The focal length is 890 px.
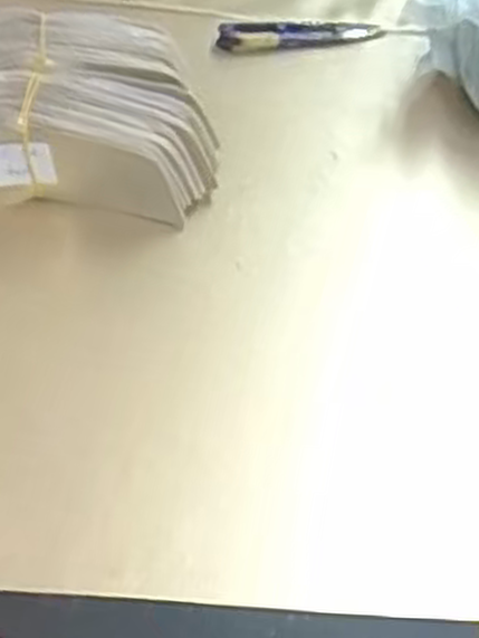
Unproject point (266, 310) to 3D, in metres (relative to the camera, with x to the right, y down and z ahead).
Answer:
(0.012, -0.003, 0.429)

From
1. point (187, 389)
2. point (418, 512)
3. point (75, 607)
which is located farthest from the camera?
point (187, 389)

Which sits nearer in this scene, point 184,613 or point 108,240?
point 184,613

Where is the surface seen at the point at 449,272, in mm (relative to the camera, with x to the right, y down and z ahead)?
(100, -21, 437)

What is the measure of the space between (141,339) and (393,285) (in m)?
0.124

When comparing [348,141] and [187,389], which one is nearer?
[187,389]

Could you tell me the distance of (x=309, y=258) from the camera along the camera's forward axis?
1.476 feet

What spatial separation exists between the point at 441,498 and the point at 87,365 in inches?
6.53

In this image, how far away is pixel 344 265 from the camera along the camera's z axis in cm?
44.9

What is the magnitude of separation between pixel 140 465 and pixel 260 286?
11.6 centimetres

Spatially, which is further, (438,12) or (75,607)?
(438,12)

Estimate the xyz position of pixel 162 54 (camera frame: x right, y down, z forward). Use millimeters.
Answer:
(-40, -133, 471)

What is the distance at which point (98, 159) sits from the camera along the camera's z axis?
1.419 feet

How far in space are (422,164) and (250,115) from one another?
0.100 meters

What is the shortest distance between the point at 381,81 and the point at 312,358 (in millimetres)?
210

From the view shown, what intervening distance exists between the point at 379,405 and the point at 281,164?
0.528 feet

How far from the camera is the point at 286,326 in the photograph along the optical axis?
0.424 meters

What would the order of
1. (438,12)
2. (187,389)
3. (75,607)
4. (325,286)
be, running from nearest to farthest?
(75,607)
(187,389)
(325,286)
(438,12)

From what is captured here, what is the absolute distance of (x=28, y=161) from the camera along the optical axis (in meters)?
0.432

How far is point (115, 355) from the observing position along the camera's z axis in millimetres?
411

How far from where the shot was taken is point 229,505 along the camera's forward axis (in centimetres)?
36.0

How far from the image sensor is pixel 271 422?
1.271 feet

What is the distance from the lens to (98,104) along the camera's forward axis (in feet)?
1.435
